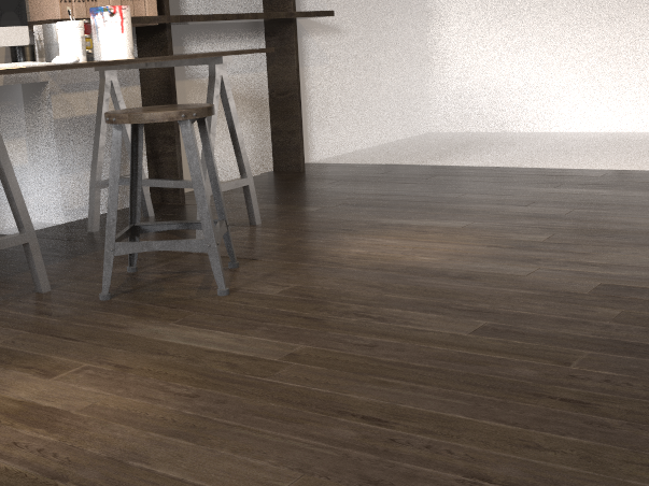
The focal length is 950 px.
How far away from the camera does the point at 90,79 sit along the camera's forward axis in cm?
397

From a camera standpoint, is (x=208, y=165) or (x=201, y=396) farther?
(x=208, y=165)

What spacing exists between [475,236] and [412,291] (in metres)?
0.73

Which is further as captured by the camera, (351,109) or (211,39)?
(351,109)

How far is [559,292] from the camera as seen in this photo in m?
2.51

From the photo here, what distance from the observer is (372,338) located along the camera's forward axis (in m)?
2.21

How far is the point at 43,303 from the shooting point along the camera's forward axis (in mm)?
2648

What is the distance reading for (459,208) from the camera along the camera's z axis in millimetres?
3747

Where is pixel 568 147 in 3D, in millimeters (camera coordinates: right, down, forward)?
(1336, -525, 5382)

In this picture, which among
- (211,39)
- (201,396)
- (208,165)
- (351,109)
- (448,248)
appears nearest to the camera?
(201,396)

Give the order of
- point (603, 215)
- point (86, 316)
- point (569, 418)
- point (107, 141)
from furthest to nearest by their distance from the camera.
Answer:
point (107, 141), point (603, 215), point (86, 316), point (569, 418)

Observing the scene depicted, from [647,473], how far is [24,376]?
1.27 metres

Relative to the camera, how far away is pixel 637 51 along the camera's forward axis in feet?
19.1

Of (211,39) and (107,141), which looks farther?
(211,39)

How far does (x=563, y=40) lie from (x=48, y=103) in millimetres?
3498

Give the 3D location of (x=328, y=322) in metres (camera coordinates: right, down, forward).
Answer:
(0.01, 0.19, 2.35)

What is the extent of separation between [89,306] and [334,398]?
1000 mm

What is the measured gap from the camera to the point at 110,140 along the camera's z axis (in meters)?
4.09

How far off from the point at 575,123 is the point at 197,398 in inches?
186

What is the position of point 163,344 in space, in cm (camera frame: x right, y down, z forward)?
(-38, 24, 223)

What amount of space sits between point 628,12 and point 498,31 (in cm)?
80

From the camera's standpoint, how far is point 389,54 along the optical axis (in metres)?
6.10

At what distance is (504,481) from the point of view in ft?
4.89
